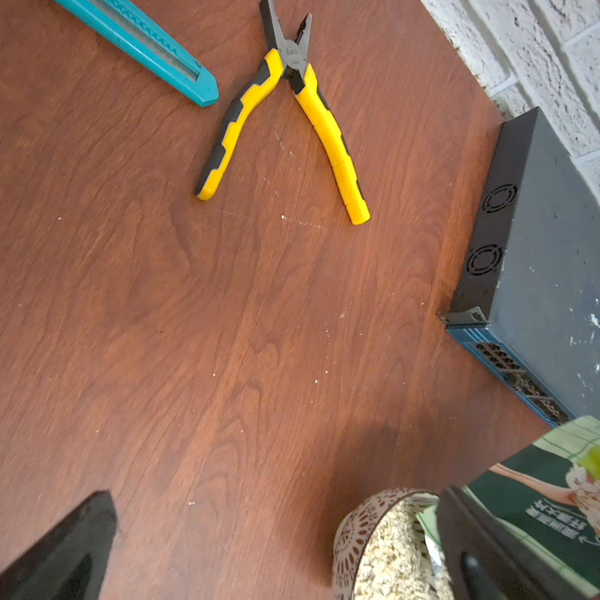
Query: If the box drawn around the yellow-black cutter at column 284, row 63 is expanded until it covers the teal cutter at column 161, row 57 too, which vertical edge of the box stays where it was, the right or left one? Return JSON.
Result: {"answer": "right"}
Query: Which direction, left or right, must x grow across the image so that the yellow-black cutter at column 284, row 63 gets a smaller x than the teal cutter at column 161, row 57? Return JSON.
Result: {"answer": "left"}
